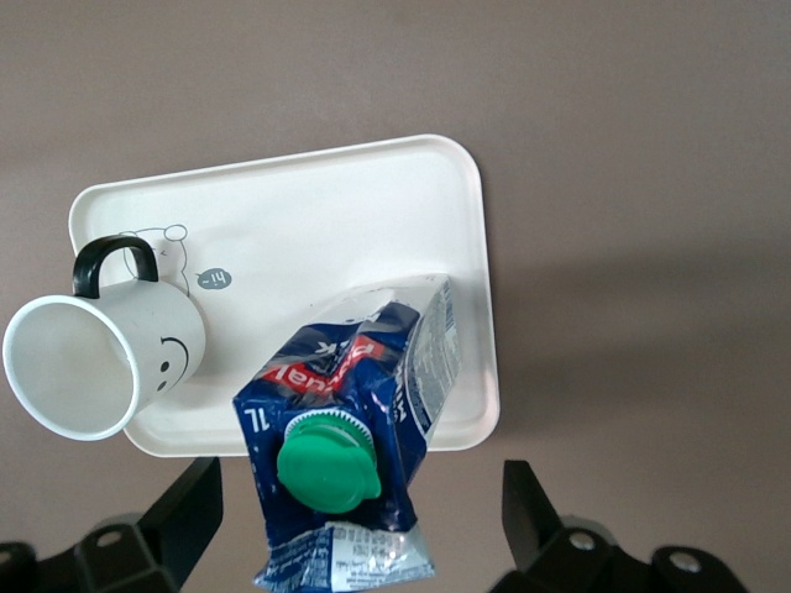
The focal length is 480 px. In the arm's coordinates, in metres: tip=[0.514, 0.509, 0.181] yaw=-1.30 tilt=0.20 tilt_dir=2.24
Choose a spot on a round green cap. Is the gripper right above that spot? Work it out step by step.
Round green cap: pixel (328, 456)
Where the gripper would land: (367, 472)
Gap right in the image ≈ -0.008 m
Gap up in the image ≈ 0.015 m
Image right, in the arm's axes = (cos(yaw), sin(yaw)) = (cos(-1.30), sin(-1.30)) = (0.267, -0.964)
Image up, in the arm's axes = (-sin(yaw), cos(yaw)) = (0.964, 0.267)
Move = gap right × image right + gap up × image up = -0.008 × (0.267, -0.964) + 0.015 × (0.964, 0.267) = (0.012, 0.012) m
New position = tip + move = (0.514, 0.509) + (0.012, 0.012) = (0.526, 0.521) m
Length of the move = √(0.012² + 0.012²) = 0.017 m
Lined up (within 0.02 m)? 0.017 < 0.02, so yes
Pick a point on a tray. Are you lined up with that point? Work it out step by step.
Tray: pixel (262, 240)
Where the gripper would land: (367, 472)
Gap right in the image ≈ -0.120 m
Gap up in the image ≈ 0.066 m
Image right, in the arm's axes = (cos(yaw), sin(yaw)) = (cos(-1.30), sin(-1.30)) = (0.267, -0.964)
Image up, in the arm's axes = (-sin(yaw), cos(yaw)) = (0.964, 0.267)
Move = gap right × image right + gap up × image up = -0.120 × (0.267, -0.964) + 0.066 × (0.964, 0.267) = (0.032, 0.133) m
New position = tip + move = (0.514, 0.509) + (0.032, 0.133) = (0.546, 0.642) m
Length of the move = √(0.032² + 0.133²) = 0.137 m
Lined up (within 0.02 m)? 0.137 ≥ 0.02, so no
